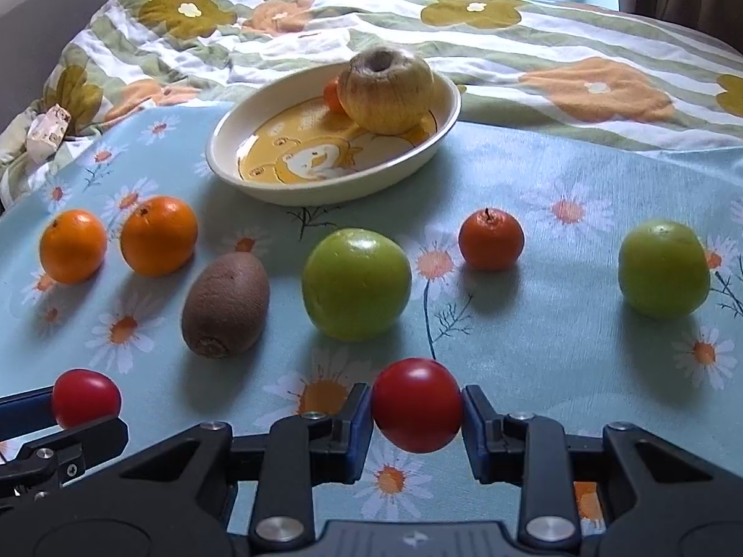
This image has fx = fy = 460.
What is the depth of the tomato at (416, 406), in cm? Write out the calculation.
Actual size ≈ 2.9 cm
Edges: (416, 357), (416, 452)
Size in pixels = 452 - 357 = 95 px
Distance from the camera = focal length · actual size / size in pixels = 460 · 2.9 / 95 = 14.0 cm
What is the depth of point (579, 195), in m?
0.29
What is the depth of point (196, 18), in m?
1.09
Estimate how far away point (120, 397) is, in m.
0.17
